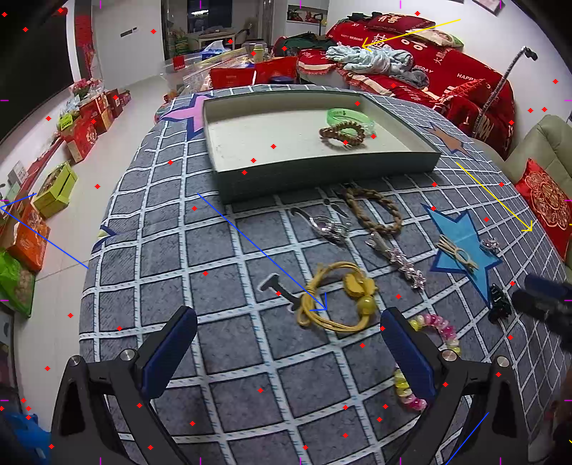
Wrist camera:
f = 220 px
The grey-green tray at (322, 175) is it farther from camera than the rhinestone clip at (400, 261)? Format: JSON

{"estimate": true}

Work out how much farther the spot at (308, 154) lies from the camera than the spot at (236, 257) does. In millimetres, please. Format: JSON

{"estimate_mm": 77}

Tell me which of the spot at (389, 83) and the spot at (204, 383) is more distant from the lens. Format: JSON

{"estimate": "spot at (389, 83)"}

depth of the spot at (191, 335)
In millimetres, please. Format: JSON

{"estimate_mm": 100}

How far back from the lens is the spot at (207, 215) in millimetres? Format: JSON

{"estimate_mm": 175}

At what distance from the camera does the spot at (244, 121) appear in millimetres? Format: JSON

{"estimate_mm": 280}

